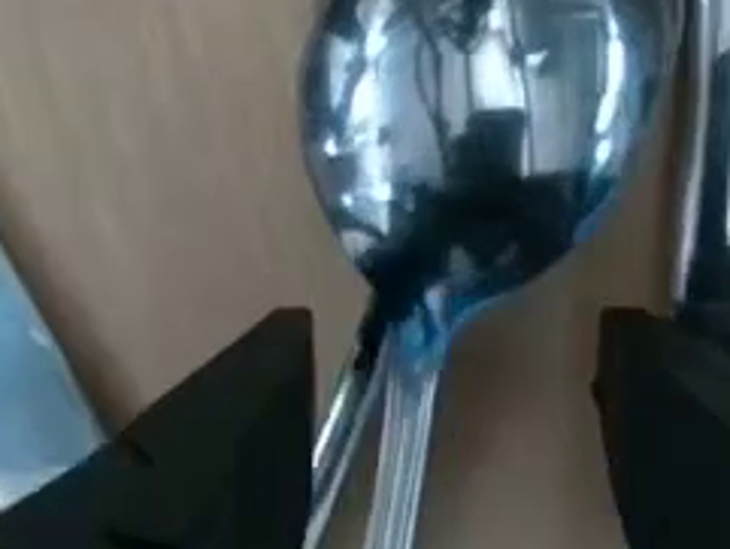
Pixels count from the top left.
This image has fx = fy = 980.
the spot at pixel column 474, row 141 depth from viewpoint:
90 millimetres
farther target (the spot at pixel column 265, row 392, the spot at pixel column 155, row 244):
the spot at pixel column 155, row 244
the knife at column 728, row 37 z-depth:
101 millimetres
